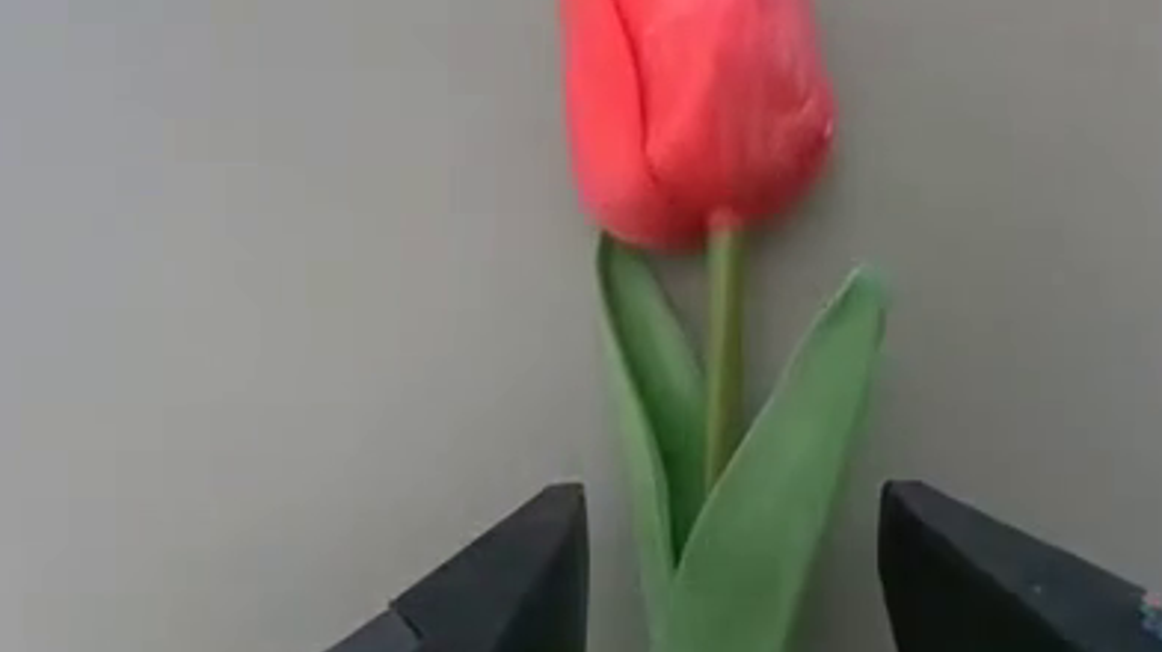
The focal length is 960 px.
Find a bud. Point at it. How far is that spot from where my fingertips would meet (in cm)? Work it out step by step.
Where the fingertips would meet: pixel (734, 545), depth ≈ 11.0 cm
Bud: pixel (698, 40), depth ≈ 10.8 cm
Ahead = object depth − fingertip depth = 10.8 − 11.0 = -0.2 cm
Right of the fingertips ≈ -0.4 cm
Down from the fingertips ≈ -5.7 cm
Total distance = √(ahead² + right² + down²) = √((-0.2)² + (-0.4)² + (-5.7)²) = 5.7 cm
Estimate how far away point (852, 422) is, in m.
0.120
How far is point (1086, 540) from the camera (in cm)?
13.0
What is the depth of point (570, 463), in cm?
13.1
